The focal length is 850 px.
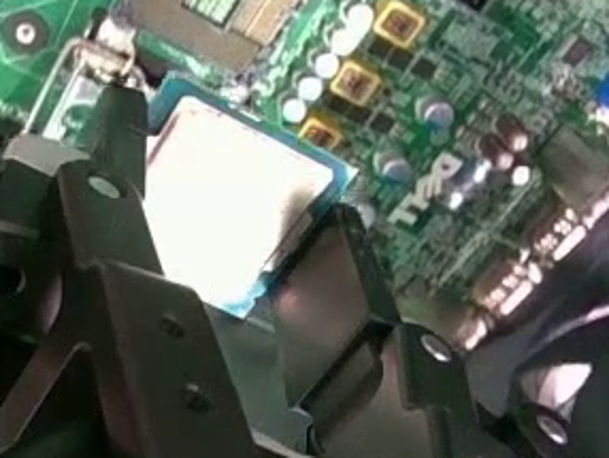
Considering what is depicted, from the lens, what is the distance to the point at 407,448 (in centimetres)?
10.4

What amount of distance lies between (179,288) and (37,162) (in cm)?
3.9

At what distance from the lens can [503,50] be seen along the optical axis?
237mm

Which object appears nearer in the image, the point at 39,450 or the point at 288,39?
the point at 39,450

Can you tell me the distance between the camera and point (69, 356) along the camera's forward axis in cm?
8.7

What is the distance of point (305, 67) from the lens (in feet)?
0.75

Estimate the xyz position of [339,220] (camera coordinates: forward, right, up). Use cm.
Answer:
(15.1, 0.6, 0.1)

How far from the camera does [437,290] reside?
277 millimetres

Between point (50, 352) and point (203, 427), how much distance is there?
0.03 m

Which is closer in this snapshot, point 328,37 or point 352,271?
point 352,271

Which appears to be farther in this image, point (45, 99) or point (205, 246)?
point (45, 99)

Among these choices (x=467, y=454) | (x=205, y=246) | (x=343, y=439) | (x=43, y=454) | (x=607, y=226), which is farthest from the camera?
(x=607, y=226)

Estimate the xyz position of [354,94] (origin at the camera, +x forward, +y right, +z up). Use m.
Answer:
(0.230, 0.013, 0.036)

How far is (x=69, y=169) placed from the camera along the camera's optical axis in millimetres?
110

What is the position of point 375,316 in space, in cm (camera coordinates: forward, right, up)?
(12.8, 1.0, -1.3)

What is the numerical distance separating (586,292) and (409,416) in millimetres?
114

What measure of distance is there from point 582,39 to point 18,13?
148 mm

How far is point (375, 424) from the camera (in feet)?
0.38

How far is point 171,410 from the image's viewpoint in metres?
0.07

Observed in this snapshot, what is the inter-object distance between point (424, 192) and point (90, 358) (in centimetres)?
18.4

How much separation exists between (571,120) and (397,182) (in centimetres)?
5.1

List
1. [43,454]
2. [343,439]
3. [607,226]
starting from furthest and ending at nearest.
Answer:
1. [607,226]
2. [343,439]
3. [43,454]

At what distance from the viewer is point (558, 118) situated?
0.25 metres
